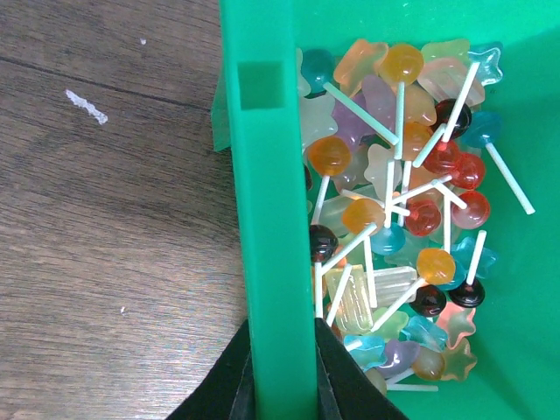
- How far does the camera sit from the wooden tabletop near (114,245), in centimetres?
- The wooden tabletop near (114,245) sits about 12.2 cm away.
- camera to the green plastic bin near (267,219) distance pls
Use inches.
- Estimated at 2.3 in.
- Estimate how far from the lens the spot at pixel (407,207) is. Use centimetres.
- It's 13.1 cm away.
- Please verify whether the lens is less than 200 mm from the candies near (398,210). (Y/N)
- Y.
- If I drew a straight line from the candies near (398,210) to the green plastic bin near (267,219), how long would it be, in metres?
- Just about 0.084 m.
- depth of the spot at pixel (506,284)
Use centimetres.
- Somewhere near 14.1 cm.
